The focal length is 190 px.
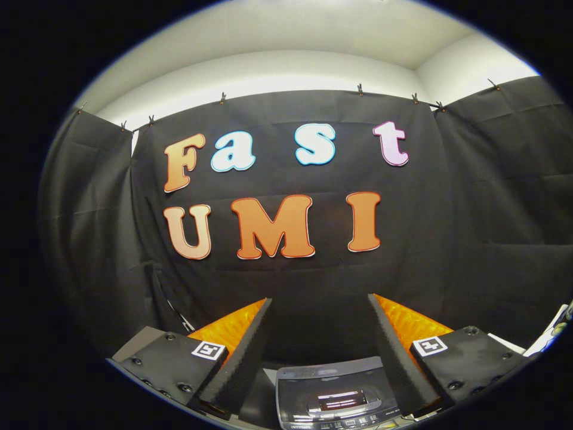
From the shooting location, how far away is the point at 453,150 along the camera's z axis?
0.788m

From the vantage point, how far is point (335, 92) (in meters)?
0.878

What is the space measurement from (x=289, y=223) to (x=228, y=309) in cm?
67.0

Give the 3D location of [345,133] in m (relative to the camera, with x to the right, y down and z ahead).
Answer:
(0.286, -0.483, 0.867)

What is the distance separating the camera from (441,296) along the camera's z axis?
0.758 meters

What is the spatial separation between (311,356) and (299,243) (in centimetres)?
90.4

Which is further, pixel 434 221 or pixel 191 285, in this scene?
pixel 191 285

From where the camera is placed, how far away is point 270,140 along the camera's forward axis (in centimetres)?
88.6

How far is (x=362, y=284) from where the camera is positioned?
862 mm

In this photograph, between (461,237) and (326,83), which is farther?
(326,83)

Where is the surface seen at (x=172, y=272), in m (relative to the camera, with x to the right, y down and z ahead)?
(-0.717, 0.383, 0.973)

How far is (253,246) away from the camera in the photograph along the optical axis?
884mm

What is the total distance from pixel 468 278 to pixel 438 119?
4.071 feet

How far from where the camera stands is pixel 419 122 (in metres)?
0.855

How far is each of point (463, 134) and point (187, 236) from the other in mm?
1792

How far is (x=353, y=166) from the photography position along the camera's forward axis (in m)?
0.863

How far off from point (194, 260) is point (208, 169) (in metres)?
0.546

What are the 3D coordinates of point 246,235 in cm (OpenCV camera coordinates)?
(-18.8, 10.8, 88.3)

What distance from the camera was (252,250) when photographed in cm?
88.5

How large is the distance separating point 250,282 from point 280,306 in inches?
8.10
